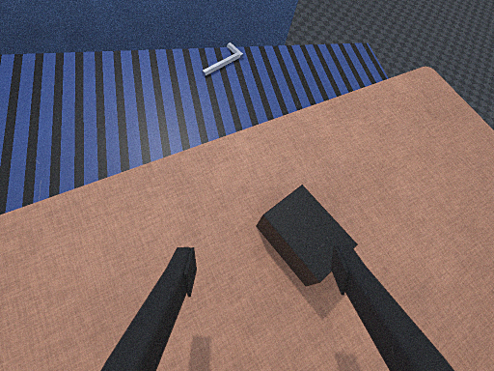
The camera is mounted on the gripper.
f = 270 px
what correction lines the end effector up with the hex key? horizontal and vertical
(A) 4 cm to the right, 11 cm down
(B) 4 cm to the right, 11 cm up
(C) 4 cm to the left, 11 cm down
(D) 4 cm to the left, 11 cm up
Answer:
(D)
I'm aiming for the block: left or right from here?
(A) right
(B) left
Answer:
(A)
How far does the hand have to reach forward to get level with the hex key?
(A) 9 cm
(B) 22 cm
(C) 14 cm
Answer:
(B)
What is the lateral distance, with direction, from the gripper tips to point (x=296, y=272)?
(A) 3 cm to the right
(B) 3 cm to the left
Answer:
(A)
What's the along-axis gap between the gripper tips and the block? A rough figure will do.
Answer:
4 cm
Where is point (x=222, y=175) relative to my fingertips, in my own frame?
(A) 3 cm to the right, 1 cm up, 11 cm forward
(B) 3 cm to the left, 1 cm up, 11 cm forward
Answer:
(B)
